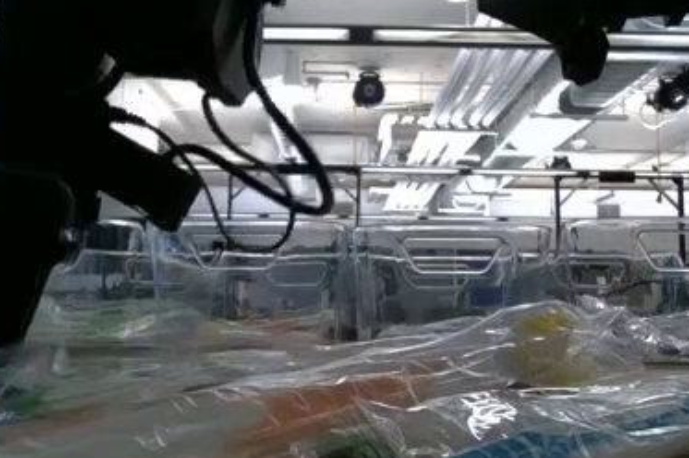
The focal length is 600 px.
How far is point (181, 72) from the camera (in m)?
0.29
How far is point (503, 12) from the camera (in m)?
0.47
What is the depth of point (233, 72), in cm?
28.8
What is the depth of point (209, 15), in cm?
26.2
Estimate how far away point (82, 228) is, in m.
0.40
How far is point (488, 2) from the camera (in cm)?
46.9
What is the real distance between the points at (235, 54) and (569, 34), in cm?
29.4
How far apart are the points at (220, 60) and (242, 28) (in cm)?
2.8
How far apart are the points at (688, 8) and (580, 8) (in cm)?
7.2
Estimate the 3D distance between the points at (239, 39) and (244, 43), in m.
0.007
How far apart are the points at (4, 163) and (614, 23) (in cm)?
42.3
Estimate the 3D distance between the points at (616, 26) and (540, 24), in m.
0.05
